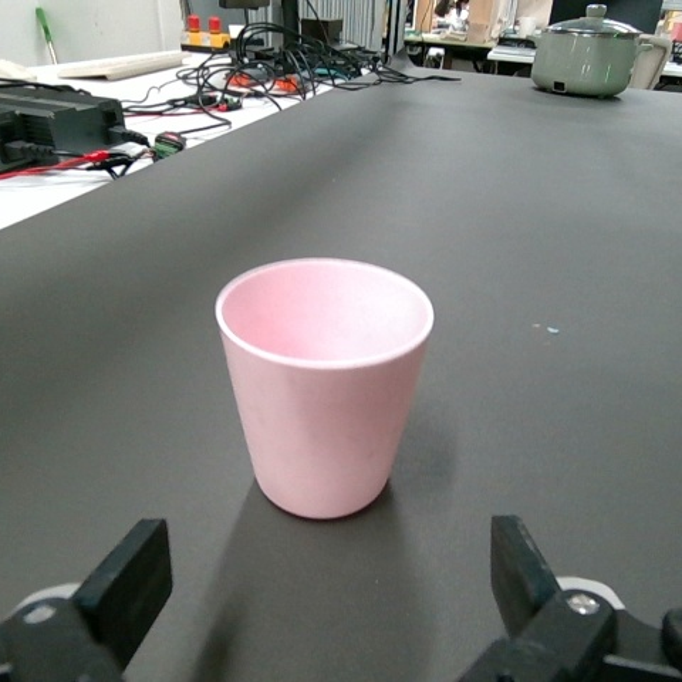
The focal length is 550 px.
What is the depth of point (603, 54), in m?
1.291
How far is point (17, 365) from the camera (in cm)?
29.4
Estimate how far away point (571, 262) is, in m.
0.458
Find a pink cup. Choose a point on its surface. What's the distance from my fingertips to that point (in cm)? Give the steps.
Where the fingertips would meet: pixel (333, 555), depth: about 16.4 cm
Pink cup: pixel (324, 334), depth: about 23.0 cm
Ahead = object depth - fingertip depth = 23.0 - 16.4 = 6.6 cm
Right of the fingertips: about -0.8 cm
Down from the fingertips: about -6.7 cm
Straight-line distance = sqrt(ahead^2 + right^2 + down^2) = sqrt(6.6^2 + (-0.8)^2 + (-6.7)^2) = 9.4 cm
